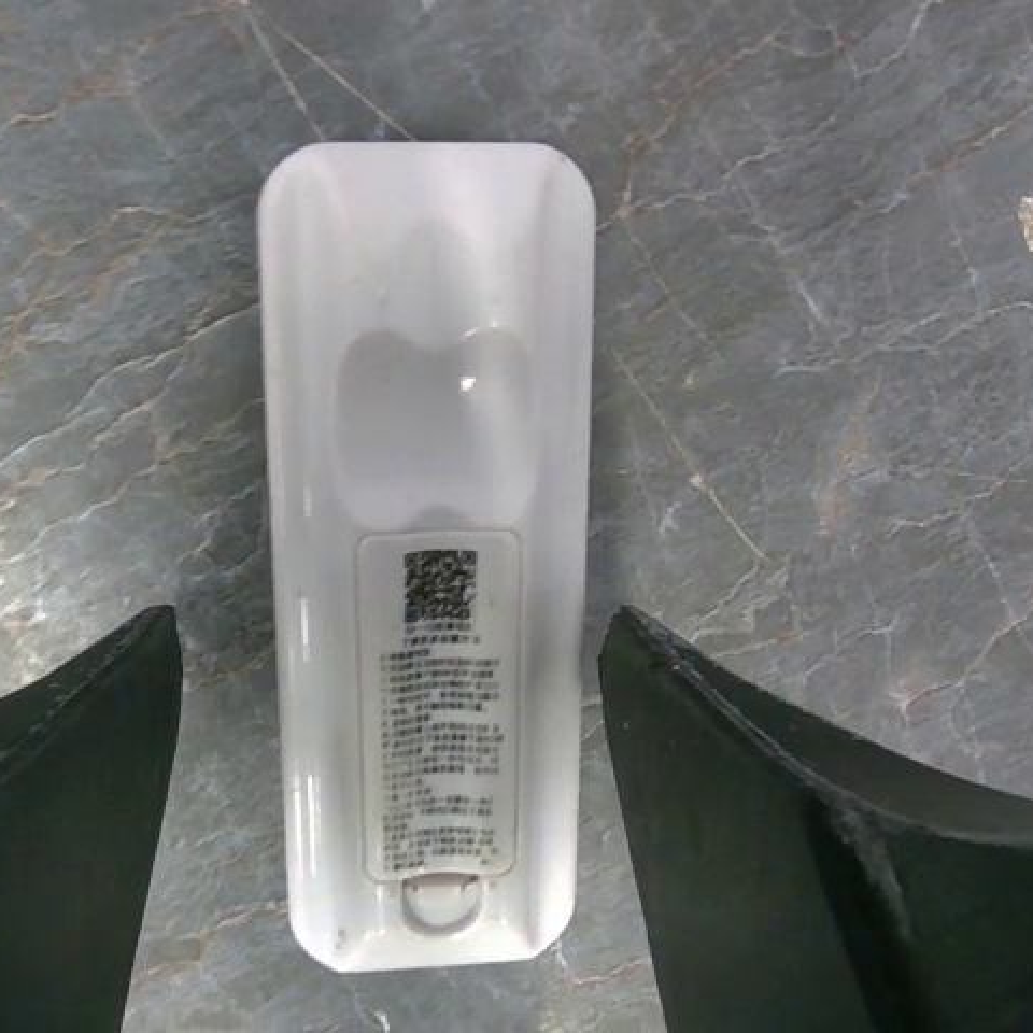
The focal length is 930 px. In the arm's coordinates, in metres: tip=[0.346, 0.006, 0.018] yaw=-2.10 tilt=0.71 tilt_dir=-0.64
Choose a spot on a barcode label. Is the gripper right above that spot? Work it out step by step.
Barcode label: at (435, 579)
Where the gripper would land: (392, 624)
Error right in the image ~ 0.006 m
Error up in the image ~ 0.010 m
Image right, in the arm's axes = (cos(yaw), sin(yaw)) = (cos(-2.10), sin(-2.10)) = (-0.505, -0.863)
Image up, in the arm's axes = (-sin(yaw), cos(yaw)) = (0.863, -0.505)
Move = error right * image right + error up * image up = 0.006 * (-0.505, -0.863) + 0.010 * (0.863, -0.505) = (0.006, -0.010) m
Target = tip + move = (0.346, 0.006) + (0.006, -0.010) = (0.352, -0.004) m
Distance to move = sqrt(0.006**2 + (-0.010)**2) = 0.012 m
Lined up (within 0.02 m)? 0.012 < 0.02, so yes
